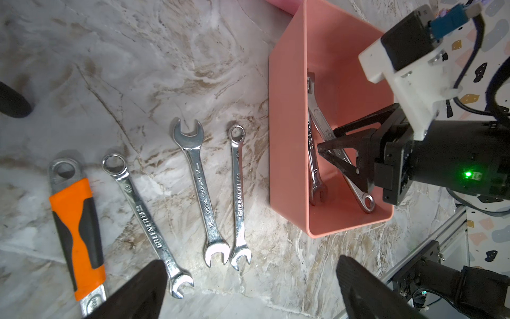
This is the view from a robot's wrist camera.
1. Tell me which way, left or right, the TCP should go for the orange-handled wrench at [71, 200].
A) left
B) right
A
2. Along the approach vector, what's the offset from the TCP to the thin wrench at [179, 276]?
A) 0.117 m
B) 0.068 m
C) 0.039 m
B
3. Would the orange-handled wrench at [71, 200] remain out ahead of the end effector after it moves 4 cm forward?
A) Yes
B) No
A
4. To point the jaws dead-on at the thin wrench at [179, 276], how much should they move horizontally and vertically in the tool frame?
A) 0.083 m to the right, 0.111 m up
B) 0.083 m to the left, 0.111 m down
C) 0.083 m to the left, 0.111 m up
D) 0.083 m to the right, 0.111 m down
B
